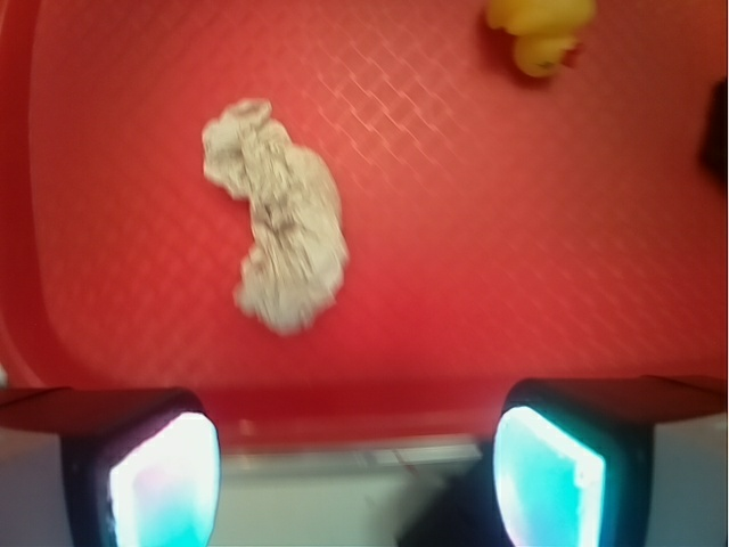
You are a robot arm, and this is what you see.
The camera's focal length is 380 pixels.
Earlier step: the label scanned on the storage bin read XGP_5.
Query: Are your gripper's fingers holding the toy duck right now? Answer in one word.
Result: No
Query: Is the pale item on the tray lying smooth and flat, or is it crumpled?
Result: It is crumpled and twisted up.
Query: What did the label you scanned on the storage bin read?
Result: The label on the storage bin read XGP_5.
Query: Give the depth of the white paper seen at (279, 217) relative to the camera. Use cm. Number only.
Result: 12
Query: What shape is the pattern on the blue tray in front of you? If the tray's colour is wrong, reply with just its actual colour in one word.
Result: Red
